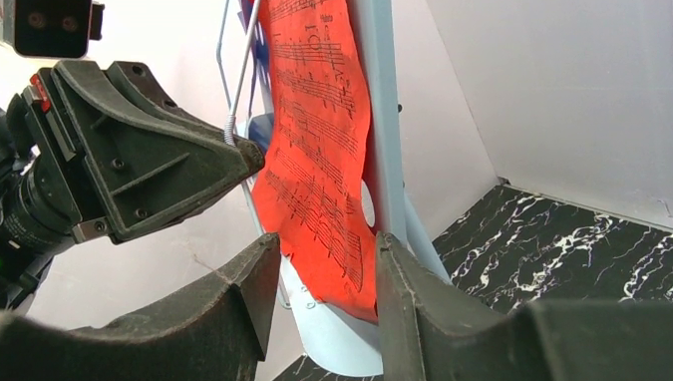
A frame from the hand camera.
1. If I'm looking through this camera, how far away is the point at [587, 150] (centimetres)? Tell me briefly.
Estimated at 75.0cm.
2. ok so the point at [149, 379] and the point at [206, 48], which one is further away from the camera in this shot
Tell me briefly.
The point at [206, 48] is further away.
3. i need the depth for the point at [129, 139]
Report lengths in centimetres. Tell me briefly.
Estimated at 22.8cm.
4. For this image, is the point at [436, 51] less than 50cm away from the camera? (yes/no)
no
5. Depth estimate for the point at [126, 148], please. Report lengths in centimetres. Tell me briefly.
Around 23.0cm.
6. Please report the distance between the lens and the point at [238, 190]. Report lengths in centimetres. Tell me briefly.
76.5cm from the camera.
